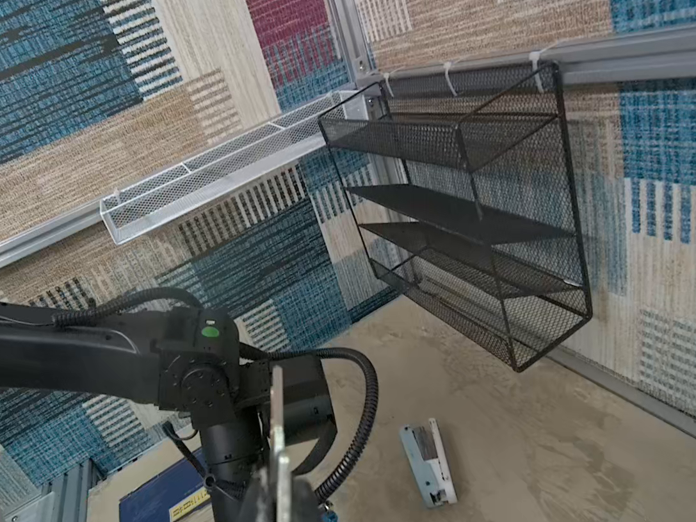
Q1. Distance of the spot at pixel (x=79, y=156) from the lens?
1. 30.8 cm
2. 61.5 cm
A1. 2.

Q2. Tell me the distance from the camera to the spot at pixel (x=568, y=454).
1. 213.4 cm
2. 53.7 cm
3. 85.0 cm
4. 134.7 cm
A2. 2.

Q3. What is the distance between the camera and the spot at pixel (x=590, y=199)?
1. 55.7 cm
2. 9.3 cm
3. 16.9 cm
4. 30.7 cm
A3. 1.

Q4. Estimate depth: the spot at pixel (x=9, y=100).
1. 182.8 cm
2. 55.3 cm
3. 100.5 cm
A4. 2.

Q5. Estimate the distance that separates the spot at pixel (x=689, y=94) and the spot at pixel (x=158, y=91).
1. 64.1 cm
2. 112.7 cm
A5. 1.

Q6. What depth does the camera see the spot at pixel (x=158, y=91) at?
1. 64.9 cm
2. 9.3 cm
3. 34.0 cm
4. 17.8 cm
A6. 1.

